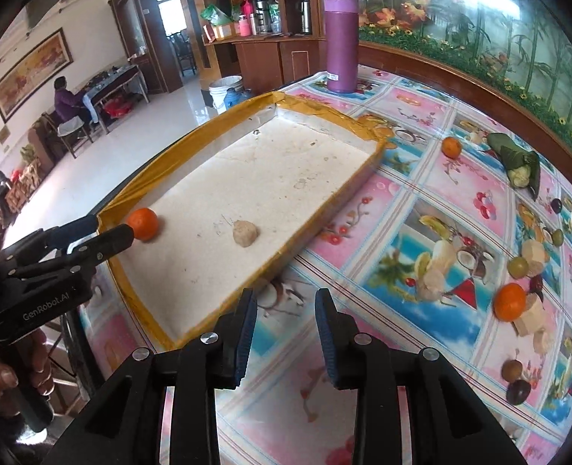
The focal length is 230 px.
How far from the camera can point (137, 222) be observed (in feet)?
0.662

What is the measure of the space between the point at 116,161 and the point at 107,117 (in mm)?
1711

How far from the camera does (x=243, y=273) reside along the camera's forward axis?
0.620 ft

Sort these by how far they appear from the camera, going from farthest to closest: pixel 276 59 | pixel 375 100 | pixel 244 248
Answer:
1. pixel 276 59
2. pixel 375 100
3. pixel 244 248

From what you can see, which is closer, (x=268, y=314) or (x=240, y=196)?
(x=268, y=314)

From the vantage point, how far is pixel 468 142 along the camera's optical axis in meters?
0.281

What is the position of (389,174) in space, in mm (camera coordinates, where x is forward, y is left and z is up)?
(240, -118, 66)

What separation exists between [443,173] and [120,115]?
161.00 inches

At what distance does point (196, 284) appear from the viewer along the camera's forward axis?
0.186 metres

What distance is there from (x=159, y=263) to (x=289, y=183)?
158mm

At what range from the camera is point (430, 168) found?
24.5 centimetres

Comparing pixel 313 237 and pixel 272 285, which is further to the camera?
pixel 313 237

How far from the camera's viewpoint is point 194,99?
2356 mm

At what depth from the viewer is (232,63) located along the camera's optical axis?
163.0cm

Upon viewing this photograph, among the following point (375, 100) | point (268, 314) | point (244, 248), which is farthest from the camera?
point (375, 100)

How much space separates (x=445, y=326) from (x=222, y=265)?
19.9cm

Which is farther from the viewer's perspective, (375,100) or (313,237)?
(375,100)

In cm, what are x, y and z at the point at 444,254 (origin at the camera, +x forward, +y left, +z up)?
(18.0, -15.0, -2.0)

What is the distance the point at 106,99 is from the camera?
236.8 centimetres

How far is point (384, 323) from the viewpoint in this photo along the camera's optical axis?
0.156 meters

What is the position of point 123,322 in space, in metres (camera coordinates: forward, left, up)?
(0.164, 0.152, -0.083)

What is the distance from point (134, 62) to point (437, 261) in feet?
15.028

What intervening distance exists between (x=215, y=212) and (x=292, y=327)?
0.138 meters
